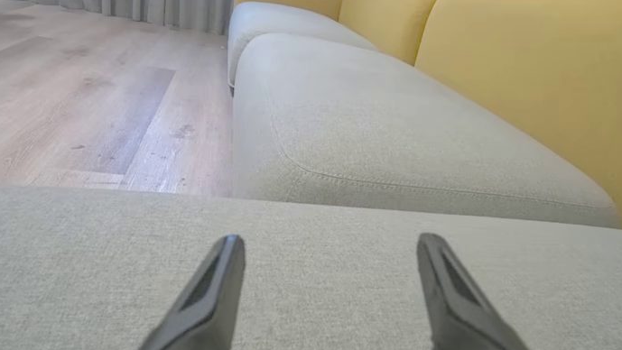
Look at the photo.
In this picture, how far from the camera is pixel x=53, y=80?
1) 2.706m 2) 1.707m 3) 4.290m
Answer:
2
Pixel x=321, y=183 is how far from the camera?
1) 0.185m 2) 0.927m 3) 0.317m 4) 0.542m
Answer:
4
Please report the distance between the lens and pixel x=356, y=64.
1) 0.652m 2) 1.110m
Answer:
2
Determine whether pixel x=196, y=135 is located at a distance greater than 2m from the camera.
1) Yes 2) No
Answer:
2
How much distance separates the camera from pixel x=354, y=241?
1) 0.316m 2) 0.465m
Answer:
1
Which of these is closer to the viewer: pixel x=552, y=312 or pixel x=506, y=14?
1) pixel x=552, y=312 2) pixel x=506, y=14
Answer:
1
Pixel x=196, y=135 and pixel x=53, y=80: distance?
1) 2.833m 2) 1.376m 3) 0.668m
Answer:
3
